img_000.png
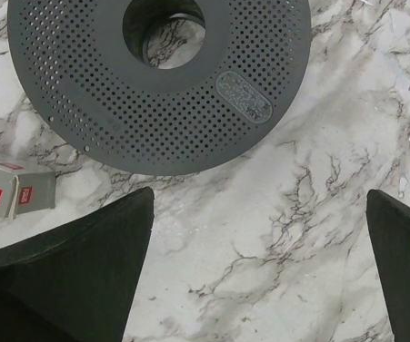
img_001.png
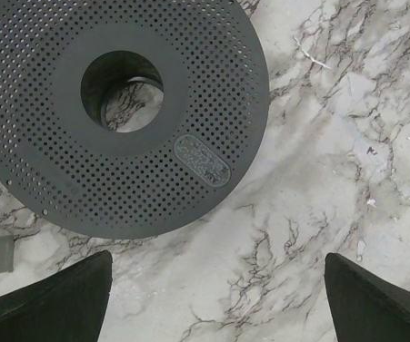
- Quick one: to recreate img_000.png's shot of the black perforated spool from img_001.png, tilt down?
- Yes.
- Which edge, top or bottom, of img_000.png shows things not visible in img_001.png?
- Bottom.
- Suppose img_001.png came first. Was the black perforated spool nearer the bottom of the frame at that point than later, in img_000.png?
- Yes.
